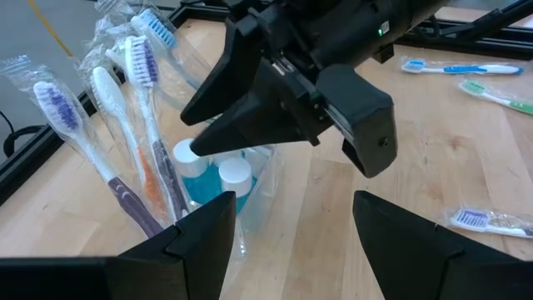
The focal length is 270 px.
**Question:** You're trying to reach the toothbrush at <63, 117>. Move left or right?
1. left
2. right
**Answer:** 1

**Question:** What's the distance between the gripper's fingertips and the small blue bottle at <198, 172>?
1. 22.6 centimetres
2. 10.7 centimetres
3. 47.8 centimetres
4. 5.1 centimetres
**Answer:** 2

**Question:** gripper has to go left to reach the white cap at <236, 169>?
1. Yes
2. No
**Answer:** 1

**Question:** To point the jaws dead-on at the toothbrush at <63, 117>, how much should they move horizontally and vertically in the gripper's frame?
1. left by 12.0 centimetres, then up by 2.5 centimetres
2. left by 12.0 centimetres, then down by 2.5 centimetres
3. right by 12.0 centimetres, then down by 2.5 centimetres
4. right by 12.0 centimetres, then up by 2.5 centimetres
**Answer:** 1

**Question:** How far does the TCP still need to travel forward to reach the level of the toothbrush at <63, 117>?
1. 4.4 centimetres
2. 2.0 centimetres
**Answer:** 1

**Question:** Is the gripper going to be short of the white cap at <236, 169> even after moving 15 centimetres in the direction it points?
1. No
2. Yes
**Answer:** 1

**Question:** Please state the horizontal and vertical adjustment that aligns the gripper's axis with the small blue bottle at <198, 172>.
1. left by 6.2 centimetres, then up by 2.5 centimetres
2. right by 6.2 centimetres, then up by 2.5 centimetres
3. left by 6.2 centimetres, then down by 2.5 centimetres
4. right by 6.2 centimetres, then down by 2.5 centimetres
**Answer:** 3

